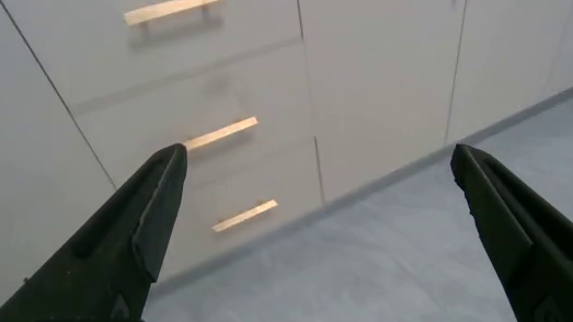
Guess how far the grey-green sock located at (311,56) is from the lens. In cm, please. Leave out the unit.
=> not found
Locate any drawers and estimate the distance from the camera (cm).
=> (199,64), 58.4 cm
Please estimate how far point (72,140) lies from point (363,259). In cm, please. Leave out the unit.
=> 62.4
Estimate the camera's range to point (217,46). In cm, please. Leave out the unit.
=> 58.2
